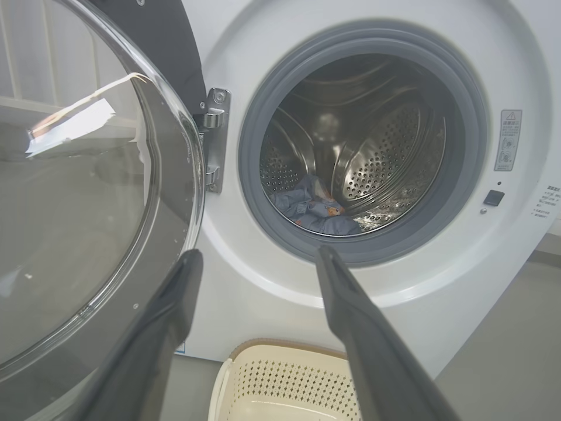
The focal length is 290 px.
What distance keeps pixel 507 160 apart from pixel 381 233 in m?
0.188

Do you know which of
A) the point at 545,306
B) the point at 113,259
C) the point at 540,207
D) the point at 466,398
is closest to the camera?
the point at 113,259

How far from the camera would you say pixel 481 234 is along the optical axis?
1.368ft

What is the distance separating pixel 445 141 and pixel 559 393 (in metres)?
0.710

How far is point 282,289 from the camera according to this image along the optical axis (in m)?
0.464

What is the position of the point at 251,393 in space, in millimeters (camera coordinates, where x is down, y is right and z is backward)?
(316, -50, -497)

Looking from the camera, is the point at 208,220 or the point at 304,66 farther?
the point at 208,220

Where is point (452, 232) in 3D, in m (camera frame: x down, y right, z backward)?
(0.031, 0.244, -0.417)

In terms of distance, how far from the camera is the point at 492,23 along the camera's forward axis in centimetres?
29.0

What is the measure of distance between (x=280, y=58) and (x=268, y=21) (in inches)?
1.52

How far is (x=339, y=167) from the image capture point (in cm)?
69.2

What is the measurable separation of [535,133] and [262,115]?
1.079 feet

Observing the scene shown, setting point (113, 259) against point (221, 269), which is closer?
point (113, 259)

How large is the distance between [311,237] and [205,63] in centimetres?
29.3

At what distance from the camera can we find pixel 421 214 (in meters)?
0.429

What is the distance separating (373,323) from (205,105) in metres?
0.282

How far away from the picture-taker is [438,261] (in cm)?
43.9

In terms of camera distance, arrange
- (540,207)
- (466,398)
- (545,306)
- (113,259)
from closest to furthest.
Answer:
(113,259) < (540,207) < (466,398) < (545,306)

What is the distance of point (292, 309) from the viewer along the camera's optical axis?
0.466m

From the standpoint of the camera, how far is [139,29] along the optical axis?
19.6cm

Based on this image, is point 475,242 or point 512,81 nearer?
point 512,81

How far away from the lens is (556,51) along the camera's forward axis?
0.292 m

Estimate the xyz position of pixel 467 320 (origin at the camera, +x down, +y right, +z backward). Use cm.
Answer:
(17.7, 30.2, -47.2)
